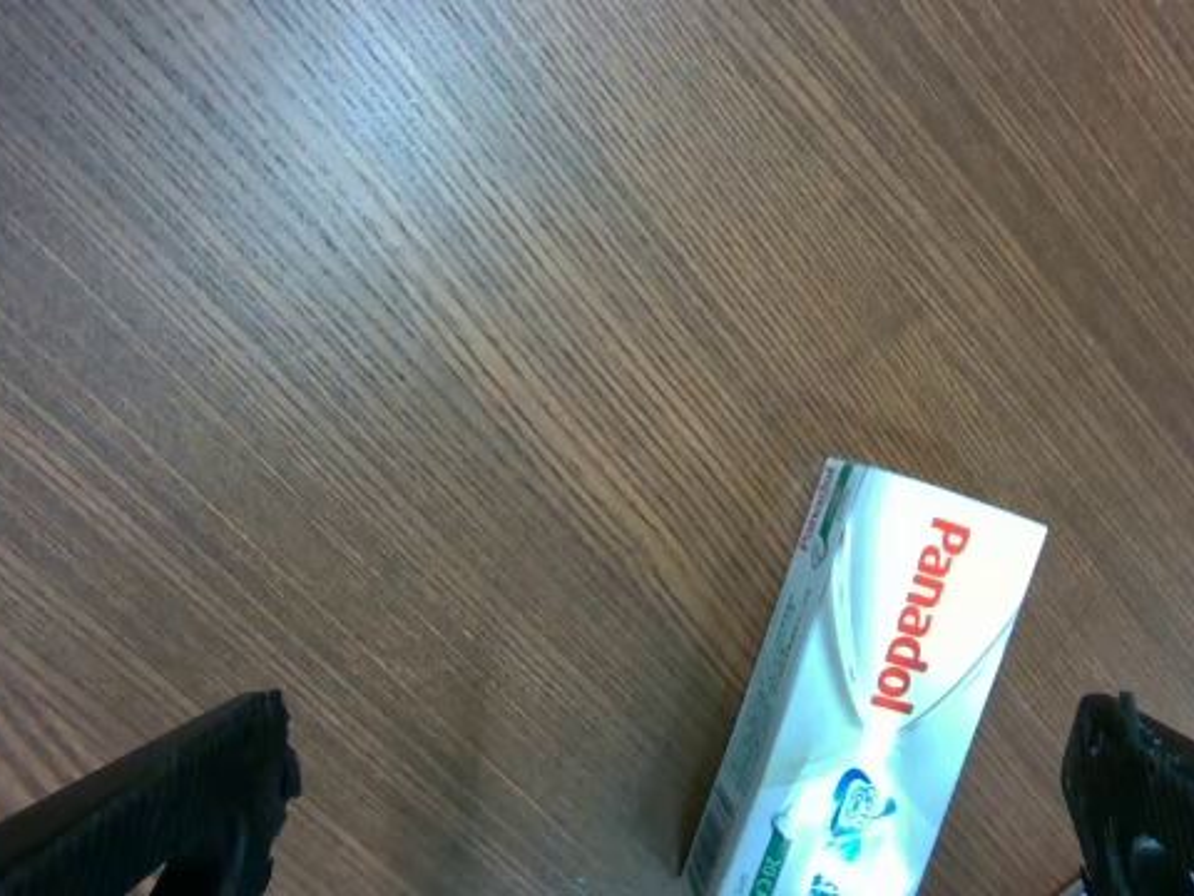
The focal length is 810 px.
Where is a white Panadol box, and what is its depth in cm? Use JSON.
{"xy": [911, 571], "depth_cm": 19.0}
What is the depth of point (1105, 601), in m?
0.227
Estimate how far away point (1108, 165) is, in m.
0.217
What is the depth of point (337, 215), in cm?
18.3
